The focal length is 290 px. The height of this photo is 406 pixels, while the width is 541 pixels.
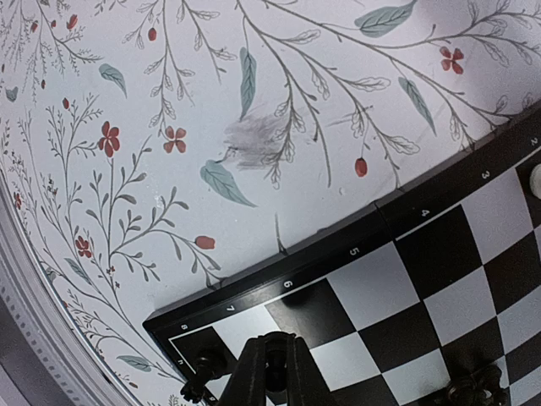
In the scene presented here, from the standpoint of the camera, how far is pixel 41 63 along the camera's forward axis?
0.150 metres

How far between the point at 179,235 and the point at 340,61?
0.116 m

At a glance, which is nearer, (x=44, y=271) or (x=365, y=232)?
(x=365, y=232)

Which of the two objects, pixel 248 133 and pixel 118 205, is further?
pixel 118 205

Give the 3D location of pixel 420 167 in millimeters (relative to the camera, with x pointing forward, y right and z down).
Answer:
(116, 66, -15)

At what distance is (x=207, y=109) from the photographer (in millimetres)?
131

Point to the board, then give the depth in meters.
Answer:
[338, 247], 0.114 meters

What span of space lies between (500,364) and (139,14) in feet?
0.924

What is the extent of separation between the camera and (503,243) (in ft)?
0.321

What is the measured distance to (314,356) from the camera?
0.410ft

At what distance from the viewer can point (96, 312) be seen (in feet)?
0.573

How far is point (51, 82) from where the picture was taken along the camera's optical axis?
150 mm

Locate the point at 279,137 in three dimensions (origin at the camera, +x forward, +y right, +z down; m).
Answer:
(0.127, 0.003, -0.029)

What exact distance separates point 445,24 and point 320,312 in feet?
0.481

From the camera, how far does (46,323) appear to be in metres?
0.197

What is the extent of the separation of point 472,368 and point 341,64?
0.166 m

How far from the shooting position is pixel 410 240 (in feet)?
0.351
